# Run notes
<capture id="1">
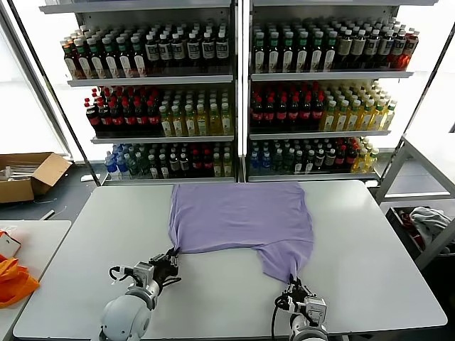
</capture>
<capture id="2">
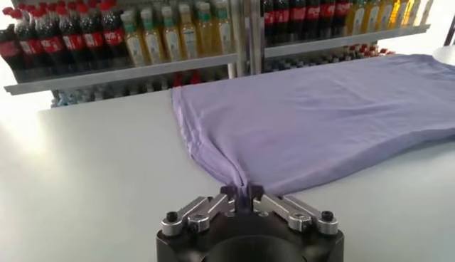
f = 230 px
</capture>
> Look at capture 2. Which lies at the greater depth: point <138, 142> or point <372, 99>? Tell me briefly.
Point <372, 99> is deeper.
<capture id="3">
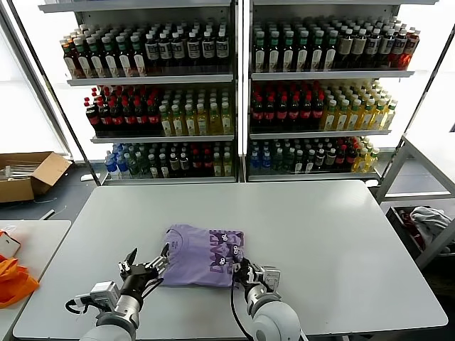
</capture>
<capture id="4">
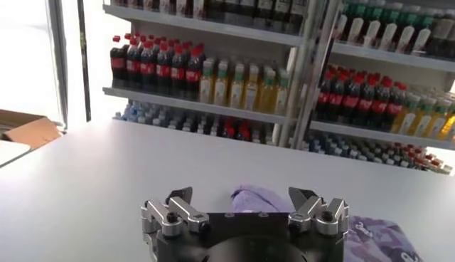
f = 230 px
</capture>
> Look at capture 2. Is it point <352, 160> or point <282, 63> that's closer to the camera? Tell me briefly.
Pretty sure it's point <352, 160>.
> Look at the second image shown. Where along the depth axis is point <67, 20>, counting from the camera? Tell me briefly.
Its depth is about 82.8 centimeters.
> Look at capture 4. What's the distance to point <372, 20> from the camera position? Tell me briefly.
About 102.7 centimeters.
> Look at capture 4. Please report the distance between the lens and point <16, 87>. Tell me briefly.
Point <16, 87> sits about 185.7 centimeters away.
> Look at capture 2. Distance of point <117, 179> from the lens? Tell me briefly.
Point <117, 179> sits about 26.1 centimeters away.
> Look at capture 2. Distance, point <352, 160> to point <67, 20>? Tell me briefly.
~101.3 centimeters
